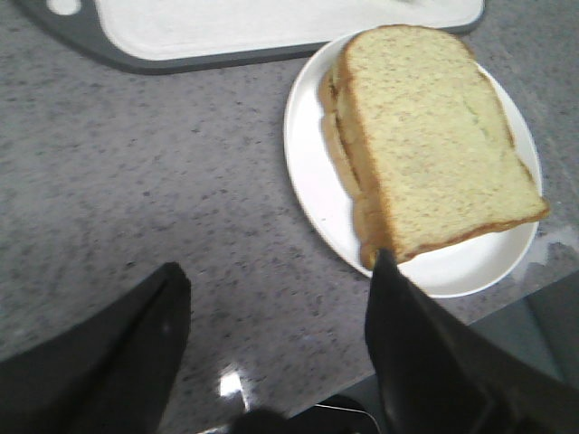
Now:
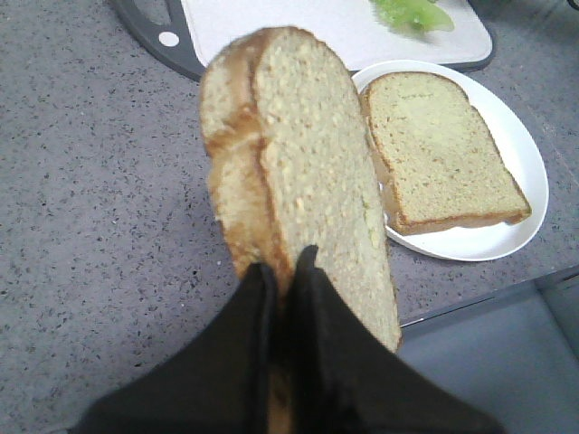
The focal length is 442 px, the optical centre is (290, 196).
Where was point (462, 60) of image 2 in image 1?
[448, 23]
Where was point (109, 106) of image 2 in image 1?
out of view
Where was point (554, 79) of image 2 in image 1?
[548, 43]
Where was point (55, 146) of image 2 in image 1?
out of view
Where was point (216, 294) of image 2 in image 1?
hidden
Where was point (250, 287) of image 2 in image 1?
on the gripper
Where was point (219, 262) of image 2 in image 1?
hidden
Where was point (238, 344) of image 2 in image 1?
on the gripper
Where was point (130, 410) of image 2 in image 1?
on the gripper
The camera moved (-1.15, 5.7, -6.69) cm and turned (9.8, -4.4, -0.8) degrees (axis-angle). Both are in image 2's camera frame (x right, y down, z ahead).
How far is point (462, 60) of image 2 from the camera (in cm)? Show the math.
Same point in image 1: (448, 23)
Lens distortion: small
Without the rotation = (448, 23) rotated by (-9.8, 4.4, 0.8) degrees = (480, 104)
Shift in y = 104 - 60 = 44 px
Pixels from centre = 104 - 196 = -92 px
Depth = (focal length × move down - pixels from centre × move ahead) / shift = (442 × 5.7 - (-92) × (-6.69)) / 44 = (2519.4 - 615.48) / 44 = 1903.92 / 44 = 43.3 cm
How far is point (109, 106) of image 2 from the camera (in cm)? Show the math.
Same point in image 1: out of view, so can't triangulate
Depth ≈ 31.4 cm
